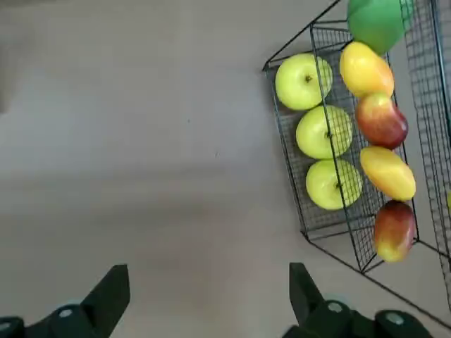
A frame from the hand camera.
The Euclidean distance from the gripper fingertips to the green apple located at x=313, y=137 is 43 centimetres.
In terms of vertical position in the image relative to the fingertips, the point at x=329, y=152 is further up.
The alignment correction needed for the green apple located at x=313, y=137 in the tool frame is 18 centimetres right and 7 centimetres up.
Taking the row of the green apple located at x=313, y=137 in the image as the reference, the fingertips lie below it.
